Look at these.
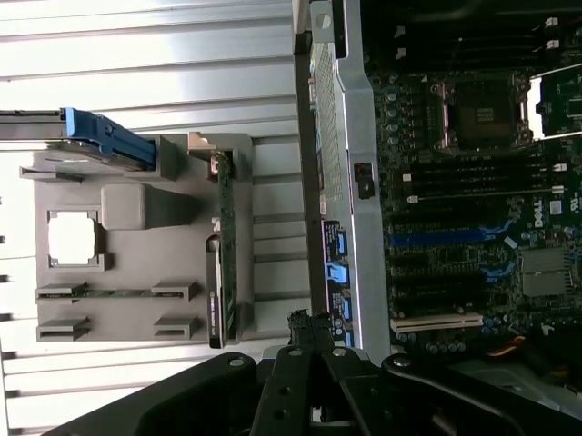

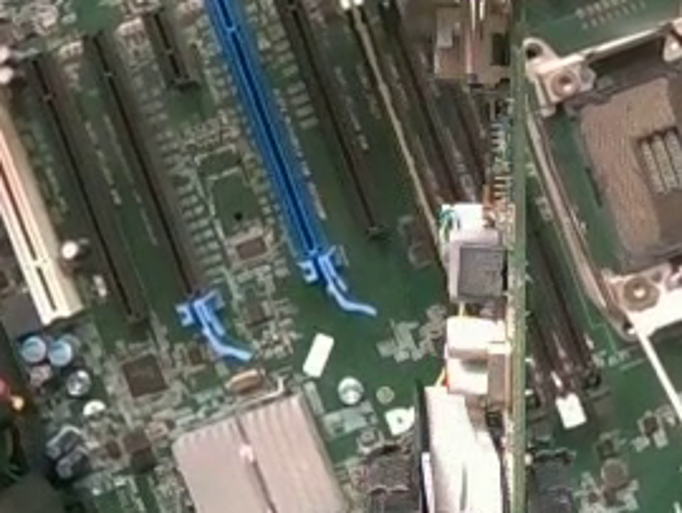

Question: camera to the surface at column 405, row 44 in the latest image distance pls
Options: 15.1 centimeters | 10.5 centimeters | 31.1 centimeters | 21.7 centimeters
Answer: 31.1 centimeters

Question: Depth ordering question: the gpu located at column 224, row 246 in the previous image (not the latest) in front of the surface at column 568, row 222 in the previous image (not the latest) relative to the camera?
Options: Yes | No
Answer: Yes

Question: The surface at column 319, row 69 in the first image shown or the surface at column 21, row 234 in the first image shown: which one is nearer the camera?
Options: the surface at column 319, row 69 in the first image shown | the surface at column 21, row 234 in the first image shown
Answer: the surface at column 319, row 69 in the first image shown

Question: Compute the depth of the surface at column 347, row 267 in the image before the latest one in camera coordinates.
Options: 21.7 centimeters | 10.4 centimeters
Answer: 21.7 centimeters

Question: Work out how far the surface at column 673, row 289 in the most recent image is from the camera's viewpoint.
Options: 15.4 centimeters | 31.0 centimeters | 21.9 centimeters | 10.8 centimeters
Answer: 31.0 centimeters

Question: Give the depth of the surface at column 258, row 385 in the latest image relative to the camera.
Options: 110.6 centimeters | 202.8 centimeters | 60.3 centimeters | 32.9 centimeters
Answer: 32.9 centimeters

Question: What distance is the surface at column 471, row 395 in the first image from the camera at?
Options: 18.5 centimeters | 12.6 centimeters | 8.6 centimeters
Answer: 8.6 centimeters

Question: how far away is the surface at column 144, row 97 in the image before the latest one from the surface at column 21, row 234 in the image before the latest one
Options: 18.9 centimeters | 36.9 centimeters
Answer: 18.9 centimeters

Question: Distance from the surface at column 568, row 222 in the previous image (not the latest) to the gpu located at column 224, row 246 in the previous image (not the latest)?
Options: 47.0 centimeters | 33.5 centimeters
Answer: 33.5 centimeters

